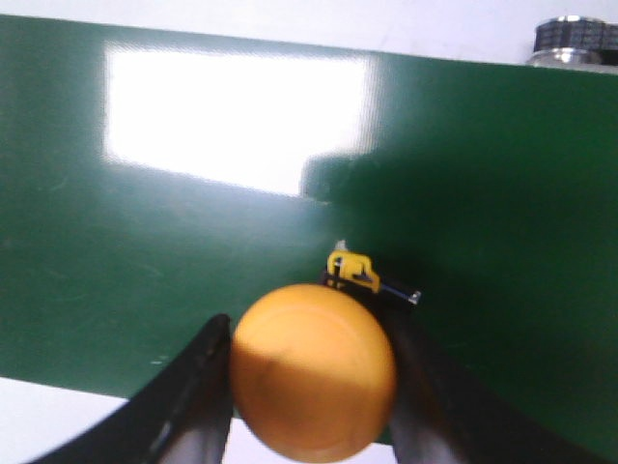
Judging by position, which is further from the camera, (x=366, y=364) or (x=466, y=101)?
(x=466, y=101)

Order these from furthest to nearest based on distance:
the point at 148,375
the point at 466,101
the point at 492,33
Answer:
the point at 492,33
the point at 148,375
the point at 466,101

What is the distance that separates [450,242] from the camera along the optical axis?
0.179 meters

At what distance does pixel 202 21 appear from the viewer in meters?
0.249

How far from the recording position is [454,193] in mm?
177

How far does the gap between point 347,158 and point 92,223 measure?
0.346 feet

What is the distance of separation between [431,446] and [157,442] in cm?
4.4

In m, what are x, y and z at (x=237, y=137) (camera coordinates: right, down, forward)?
(-0.026, -0.032, 0.183)

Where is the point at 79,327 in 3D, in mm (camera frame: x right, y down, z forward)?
(-93, 44, 196)

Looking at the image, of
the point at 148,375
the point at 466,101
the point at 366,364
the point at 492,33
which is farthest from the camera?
the point at 492,33

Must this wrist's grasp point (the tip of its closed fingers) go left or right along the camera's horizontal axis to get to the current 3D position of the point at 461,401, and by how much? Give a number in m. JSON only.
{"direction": "right", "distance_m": 0.022}

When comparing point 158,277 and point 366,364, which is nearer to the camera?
point 366,364

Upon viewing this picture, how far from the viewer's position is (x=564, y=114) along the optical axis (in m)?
0.171

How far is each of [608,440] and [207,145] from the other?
18.8cm

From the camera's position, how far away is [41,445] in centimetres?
28.1

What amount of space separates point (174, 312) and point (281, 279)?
46mm

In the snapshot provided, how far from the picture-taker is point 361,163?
0.179 meters

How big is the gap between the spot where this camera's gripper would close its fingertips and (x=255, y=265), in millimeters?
75

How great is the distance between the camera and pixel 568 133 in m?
0.172

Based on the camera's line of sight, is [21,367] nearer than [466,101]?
No

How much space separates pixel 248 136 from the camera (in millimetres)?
183

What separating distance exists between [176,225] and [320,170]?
2.40 inches

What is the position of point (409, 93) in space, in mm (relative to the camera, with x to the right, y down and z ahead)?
(38, -47, 176)

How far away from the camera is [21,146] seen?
19.7cm

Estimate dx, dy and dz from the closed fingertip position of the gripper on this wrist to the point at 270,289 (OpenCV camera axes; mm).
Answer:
(-17, -5, 70)

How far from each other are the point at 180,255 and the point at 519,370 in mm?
137

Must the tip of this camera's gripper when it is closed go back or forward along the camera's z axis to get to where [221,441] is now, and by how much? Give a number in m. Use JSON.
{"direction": "back", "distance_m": 0.017}
